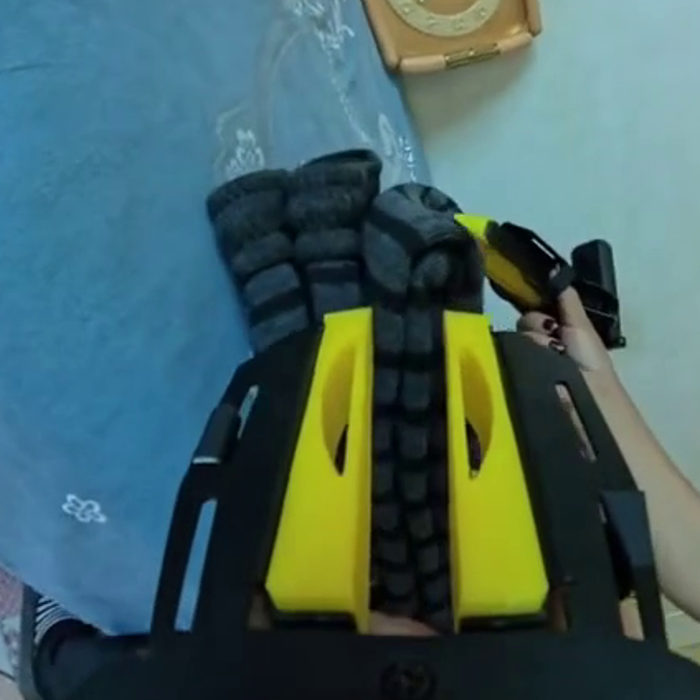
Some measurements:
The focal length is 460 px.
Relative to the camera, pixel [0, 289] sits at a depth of 6.1 in.
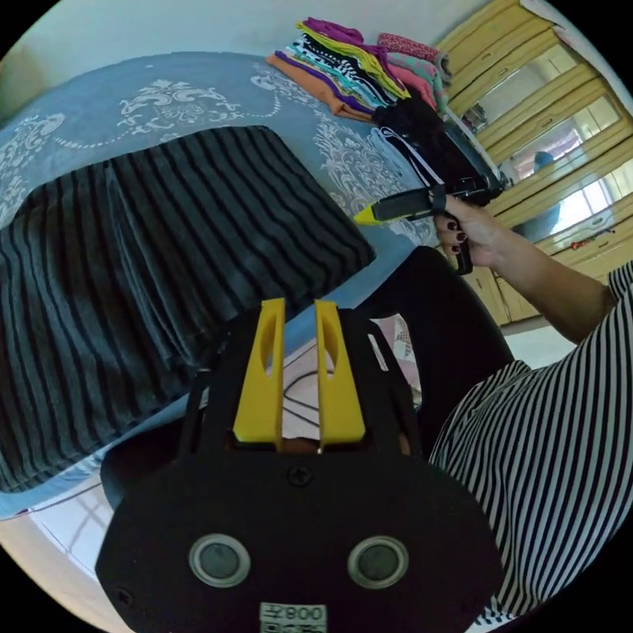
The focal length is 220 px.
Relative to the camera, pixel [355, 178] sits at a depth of 22.6 in.
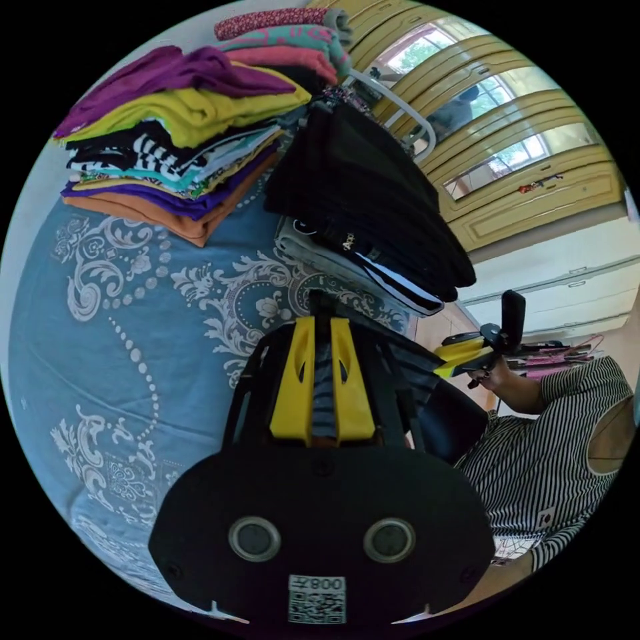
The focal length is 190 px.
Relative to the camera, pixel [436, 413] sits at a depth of 20.6 in.
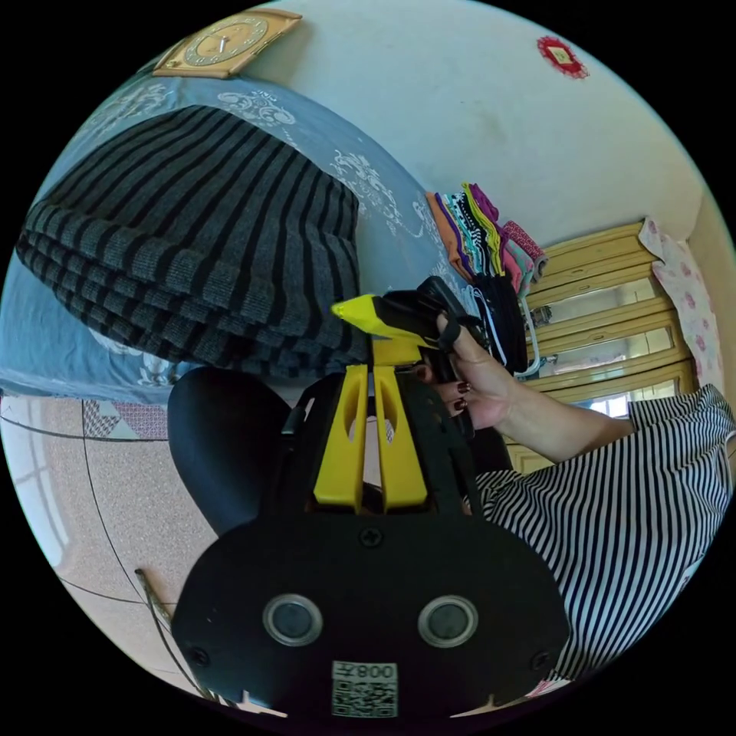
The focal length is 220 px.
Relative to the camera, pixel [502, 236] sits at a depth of 30.2 in.
